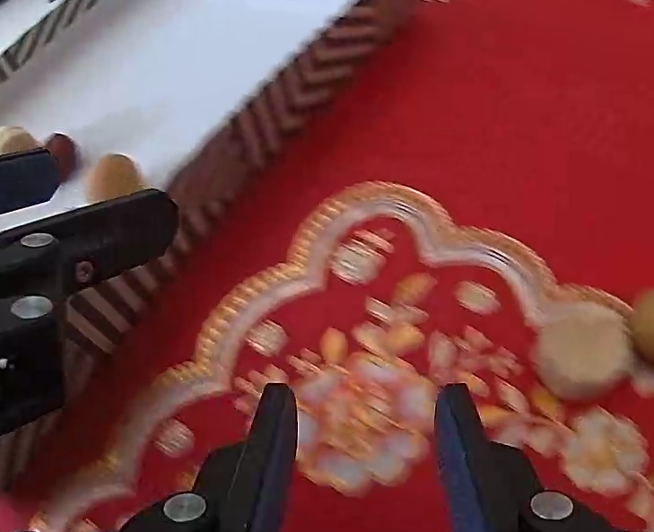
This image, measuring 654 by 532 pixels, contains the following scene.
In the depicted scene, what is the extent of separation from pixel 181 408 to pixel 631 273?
172 millimetres

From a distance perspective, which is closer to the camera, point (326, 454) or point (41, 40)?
point (326, 454)

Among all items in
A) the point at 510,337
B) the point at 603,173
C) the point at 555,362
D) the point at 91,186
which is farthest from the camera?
the point at 91,186

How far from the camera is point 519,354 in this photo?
177mm

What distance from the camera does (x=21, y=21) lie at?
2.246 metres

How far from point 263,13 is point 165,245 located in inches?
8.82

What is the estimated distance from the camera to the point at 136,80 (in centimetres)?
30.2

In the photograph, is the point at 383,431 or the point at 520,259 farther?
the point at 520,259

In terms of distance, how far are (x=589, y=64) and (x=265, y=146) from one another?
169 millimetres

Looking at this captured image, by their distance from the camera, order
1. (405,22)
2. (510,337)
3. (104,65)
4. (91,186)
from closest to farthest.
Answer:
(510,337) < (91,186) < (405,22) < (104,65)

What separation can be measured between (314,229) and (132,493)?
0.404 feet

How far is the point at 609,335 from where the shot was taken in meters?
0.158

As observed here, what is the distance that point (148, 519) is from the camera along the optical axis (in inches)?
2.97

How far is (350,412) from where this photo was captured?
0.178m

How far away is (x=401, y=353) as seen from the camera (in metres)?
0.186

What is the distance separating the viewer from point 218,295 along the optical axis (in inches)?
8.37

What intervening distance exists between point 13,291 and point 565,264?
0.177 meters

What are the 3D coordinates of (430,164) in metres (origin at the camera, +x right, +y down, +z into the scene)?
(0.043, -0.043, 0.228)

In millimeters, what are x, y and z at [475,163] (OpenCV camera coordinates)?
(62, -43, 224)

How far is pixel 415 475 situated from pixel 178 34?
290mm

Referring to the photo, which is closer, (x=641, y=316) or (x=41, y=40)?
(x=641, y=316)

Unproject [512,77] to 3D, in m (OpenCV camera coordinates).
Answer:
(0.090, -0.093, 0.249)

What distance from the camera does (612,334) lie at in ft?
0.516
